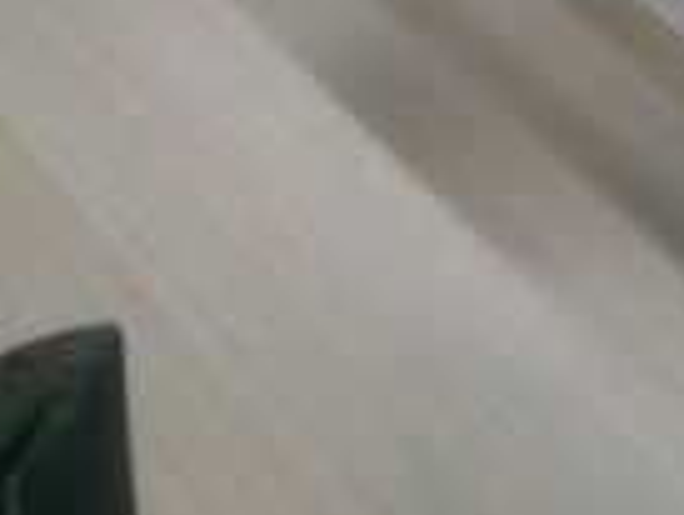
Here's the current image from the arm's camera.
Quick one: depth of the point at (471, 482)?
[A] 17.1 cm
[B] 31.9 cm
A
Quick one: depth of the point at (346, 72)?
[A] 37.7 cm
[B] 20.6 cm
B
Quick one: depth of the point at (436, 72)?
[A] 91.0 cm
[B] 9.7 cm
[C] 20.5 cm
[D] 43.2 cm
C
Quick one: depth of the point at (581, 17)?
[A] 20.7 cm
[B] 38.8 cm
A
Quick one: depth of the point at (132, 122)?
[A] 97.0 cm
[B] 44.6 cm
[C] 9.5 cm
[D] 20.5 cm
D
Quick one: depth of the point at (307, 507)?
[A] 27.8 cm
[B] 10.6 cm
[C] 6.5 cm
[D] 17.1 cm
D
